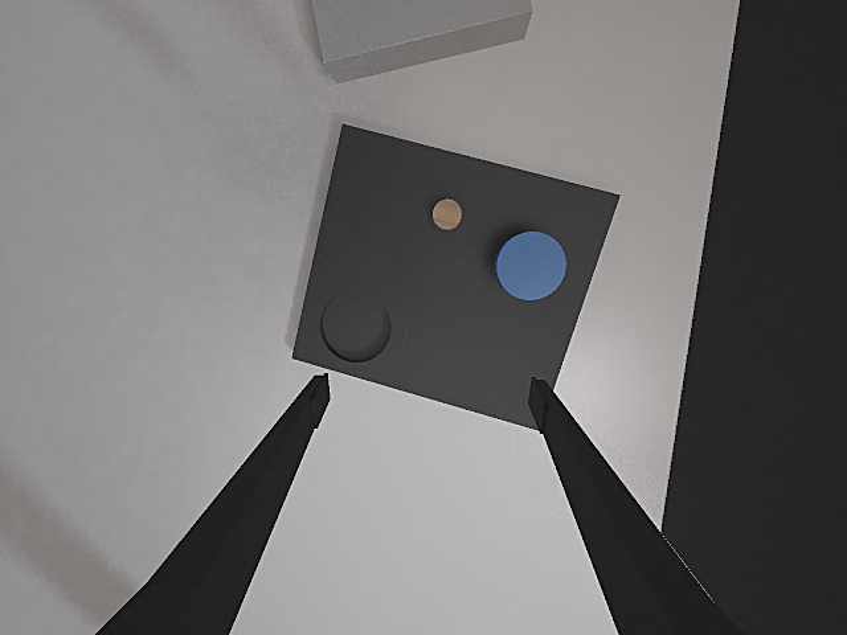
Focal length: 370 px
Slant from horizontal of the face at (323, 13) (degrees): 0
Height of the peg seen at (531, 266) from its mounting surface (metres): 0.017
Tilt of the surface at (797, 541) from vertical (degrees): 0
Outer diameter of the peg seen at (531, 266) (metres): 0.038
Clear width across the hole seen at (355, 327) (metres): 0.047
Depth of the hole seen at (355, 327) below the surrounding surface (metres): 0.006
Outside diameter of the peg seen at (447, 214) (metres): 0.017
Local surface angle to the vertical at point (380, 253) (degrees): 90
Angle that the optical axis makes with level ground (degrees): 80
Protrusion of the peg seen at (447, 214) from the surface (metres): 0.006
